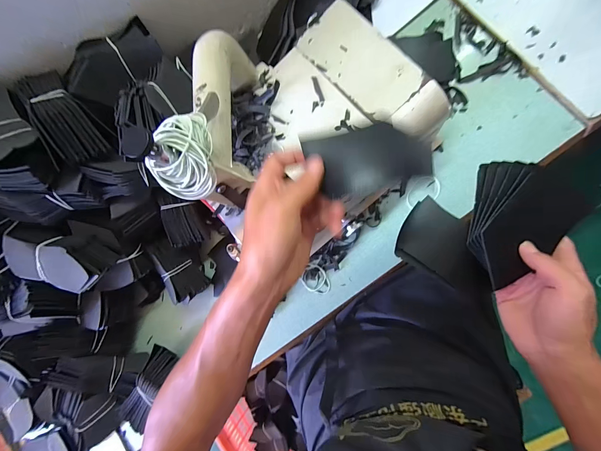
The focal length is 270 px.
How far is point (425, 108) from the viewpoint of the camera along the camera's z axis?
357 mm

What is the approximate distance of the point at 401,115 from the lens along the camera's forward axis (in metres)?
0.362

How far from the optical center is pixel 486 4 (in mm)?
478

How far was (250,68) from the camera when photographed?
1.314 feet

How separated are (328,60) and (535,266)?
0.360 meters

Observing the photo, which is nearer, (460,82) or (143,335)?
(460,82)

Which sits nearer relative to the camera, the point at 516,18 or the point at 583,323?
the point at 583,323

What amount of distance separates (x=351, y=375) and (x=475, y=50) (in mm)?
591

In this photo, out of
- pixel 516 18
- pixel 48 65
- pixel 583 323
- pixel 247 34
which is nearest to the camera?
pixel 583 323

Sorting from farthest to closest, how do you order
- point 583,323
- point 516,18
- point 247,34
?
point 247,34 > point 516,18 > point 583,323

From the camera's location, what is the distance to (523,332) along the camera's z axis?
0.286m

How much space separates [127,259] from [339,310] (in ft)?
1.297

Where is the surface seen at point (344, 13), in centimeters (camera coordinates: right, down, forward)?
(6.3, -30.2, 38.8)

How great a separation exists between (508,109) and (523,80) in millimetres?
53

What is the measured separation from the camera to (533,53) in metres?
0.461

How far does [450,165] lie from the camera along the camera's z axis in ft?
1.577

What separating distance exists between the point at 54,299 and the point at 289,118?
1.631 feet

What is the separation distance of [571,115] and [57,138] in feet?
2.540

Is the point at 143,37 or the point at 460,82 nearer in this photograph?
the point at 143,37

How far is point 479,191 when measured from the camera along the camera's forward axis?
0.316 m

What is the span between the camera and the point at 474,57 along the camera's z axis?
1.576ft

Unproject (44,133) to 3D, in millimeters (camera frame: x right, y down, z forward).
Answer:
(-333, -120, 356)

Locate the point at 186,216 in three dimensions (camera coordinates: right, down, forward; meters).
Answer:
(-0.199, -0.016, 0.476)
